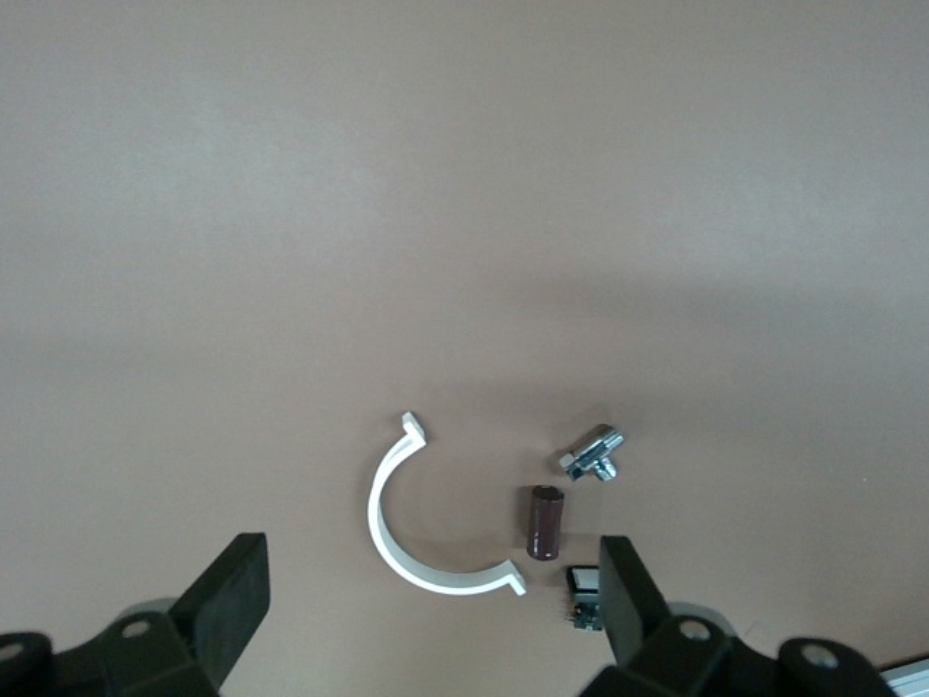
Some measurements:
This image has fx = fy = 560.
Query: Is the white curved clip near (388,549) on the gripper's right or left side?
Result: left
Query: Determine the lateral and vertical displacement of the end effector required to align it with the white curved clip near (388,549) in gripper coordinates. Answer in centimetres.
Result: 6.3 cm to the left, then 14.2 cm down
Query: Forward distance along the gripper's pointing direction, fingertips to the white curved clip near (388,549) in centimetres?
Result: 32.9 cm
